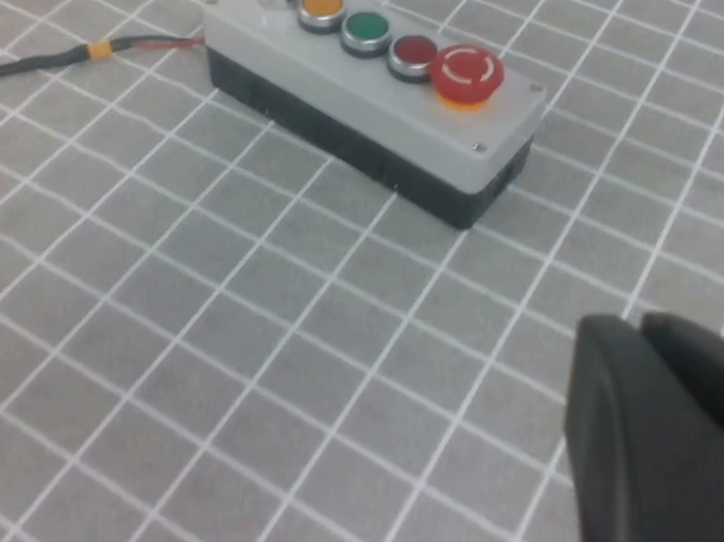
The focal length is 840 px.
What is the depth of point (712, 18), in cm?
60.4
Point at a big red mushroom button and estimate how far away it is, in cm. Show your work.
Pixel: (466, 71)
Opposite edges: (441, 51), (489, 99)
Span in pixels = √((489 - 441)² + (99 - 51)²) = 68 px
True span ≈ 3.8 cm
Distance = focal length · true span / span in pixels = 840 · 3.8 / 68 = 46.9 cm
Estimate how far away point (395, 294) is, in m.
0.46
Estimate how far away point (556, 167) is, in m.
0.52
